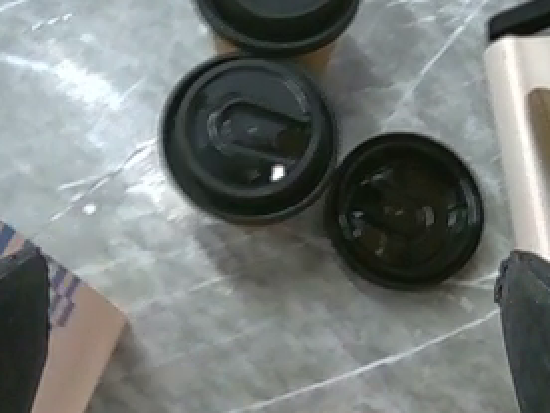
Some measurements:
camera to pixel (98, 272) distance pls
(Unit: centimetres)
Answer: About 46.4 centimetres
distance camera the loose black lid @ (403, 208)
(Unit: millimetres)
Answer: About 451 millimetres
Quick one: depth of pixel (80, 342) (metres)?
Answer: About 0.408 metres
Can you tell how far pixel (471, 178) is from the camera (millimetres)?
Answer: About 445 millimetres
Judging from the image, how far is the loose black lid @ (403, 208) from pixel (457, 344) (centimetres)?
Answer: About 8.5 centimetres
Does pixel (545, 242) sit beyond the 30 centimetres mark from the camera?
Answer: Yes
